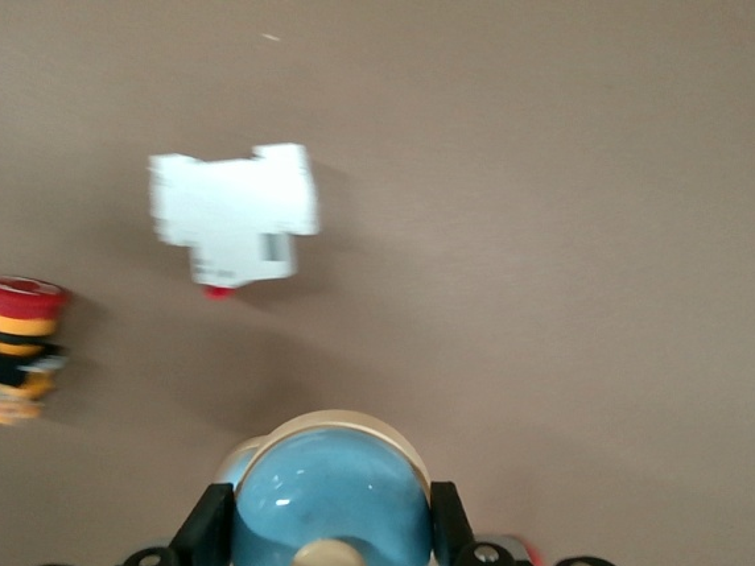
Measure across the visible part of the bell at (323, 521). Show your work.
True span ≈ 5.4 cm
Endpoints: (233, 523), (430, 520)
Apparent span = √((430 − 233)² + (523 − 520)²) = 197 px
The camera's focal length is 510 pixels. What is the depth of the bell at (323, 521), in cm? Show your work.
Distance from the camera = focal length × true span ÷ apparent span = 510 × 5.4 ÷ 197 = 14.0 cm
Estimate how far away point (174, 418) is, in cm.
30.6
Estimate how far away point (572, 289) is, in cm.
29.8
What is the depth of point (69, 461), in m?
0.31
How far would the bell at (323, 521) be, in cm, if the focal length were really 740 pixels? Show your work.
Distance from the camera = focal length × true span ÷ apparent span = 740 × 5.4 ÷ 197 = 20.3 cm
